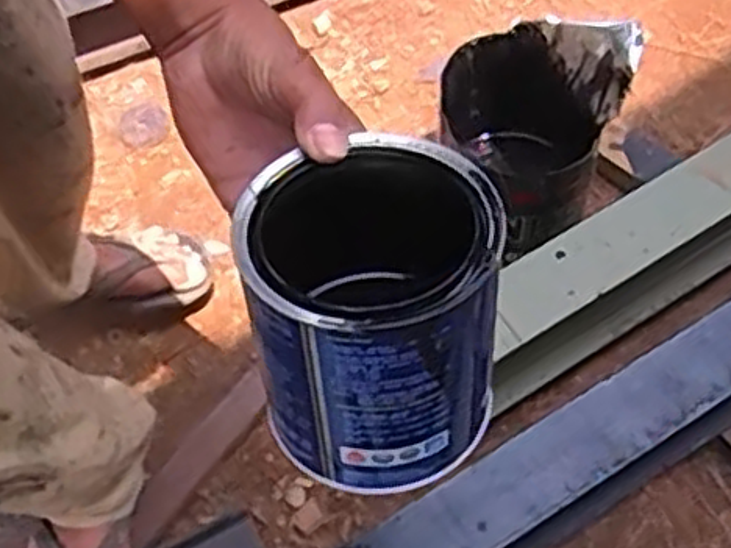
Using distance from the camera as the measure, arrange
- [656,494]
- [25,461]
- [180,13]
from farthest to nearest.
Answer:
1. [656,494]
2. [25,461]
3. [180,13]

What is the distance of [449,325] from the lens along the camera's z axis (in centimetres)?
37.8

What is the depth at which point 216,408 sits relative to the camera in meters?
1.065

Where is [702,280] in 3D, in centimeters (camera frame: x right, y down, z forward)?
(38.1, 0.7, 108.6)

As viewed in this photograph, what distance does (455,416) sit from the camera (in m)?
0.427

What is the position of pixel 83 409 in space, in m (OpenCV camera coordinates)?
(-0.233, 0.113, 0.822)

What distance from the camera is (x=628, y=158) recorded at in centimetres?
116.9

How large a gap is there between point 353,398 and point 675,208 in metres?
0.651

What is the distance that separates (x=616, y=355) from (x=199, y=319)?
1.562 ft

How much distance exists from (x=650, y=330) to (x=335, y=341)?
788mm

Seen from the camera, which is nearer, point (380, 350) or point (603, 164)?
point (380, 350)

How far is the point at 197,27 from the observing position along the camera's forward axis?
483 mm

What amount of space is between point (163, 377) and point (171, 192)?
268mm

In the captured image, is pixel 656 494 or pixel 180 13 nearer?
pixel 180 13

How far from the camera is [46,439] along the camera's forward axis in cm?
78.4

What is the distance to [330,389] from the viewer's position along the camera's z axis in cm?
39.8

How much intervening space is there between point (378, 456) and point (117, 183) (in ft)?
3.011

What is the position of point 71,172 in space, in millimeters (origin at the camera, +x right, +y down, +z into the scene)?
(-231, -80, 779)

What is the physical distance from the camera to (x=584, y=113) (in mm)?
1024

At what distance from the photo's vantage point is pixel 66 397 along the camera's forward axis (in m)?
0.803

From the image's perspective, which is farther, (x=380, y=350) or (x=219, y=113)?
(x=219, y=113)

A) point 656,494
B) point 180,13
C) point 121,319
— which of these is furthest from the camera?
point 121,319

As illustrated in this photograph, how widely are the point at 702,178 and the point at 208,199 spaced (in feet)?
1.957
